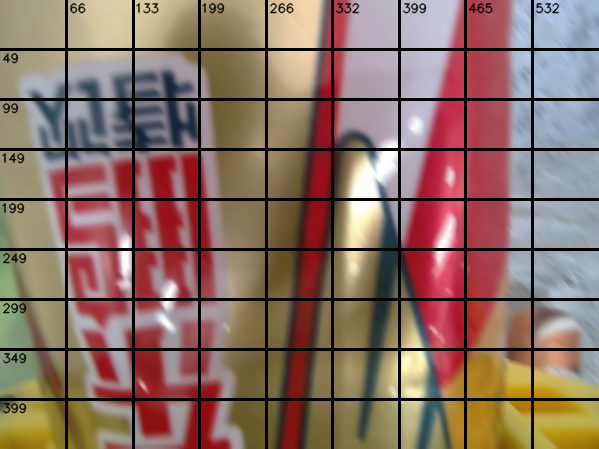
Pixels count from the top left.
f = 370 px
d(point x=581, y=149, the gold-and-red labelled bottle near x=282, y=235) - 66.7cm
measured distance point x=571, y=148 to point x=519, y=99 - 13.2cm
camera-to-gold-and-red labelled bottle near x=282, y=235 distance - 5.6cm
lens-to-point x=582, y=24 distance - 42.5cm
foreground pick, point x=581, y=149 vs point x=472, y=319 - Point x=472, y=319
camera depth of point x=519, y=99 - 50.5cm
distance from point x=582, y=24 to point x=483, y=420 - 54.4cm
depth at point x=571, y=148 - 55.4cm
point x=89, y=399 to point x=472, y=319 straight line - 6.1cm
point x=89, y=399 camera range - 5.4cm
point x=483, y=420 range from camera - 5.6cm
